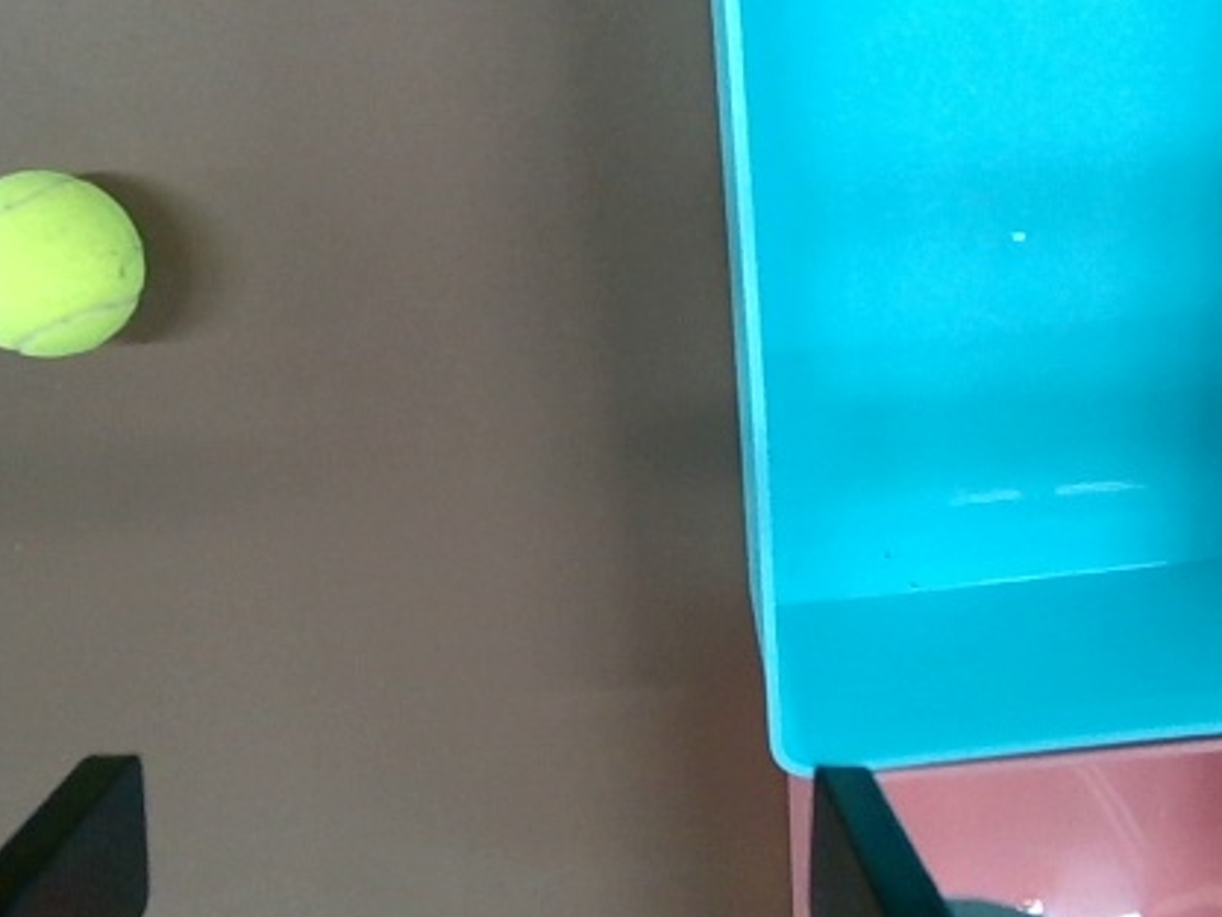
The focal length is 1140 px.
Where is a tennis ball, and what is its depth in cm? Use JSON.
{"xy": [48, 263], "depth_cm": 39.6}
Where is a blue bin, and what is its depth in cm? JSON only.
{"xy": [1088, 257], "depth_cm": 45.1}
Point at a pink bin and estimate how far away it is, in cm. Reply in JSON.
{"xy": [1144, 868], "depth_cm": 53.3}
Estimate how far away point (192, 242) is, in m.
0.45
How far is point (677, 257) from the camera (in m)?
0.45
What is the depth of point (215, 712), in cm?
50.8
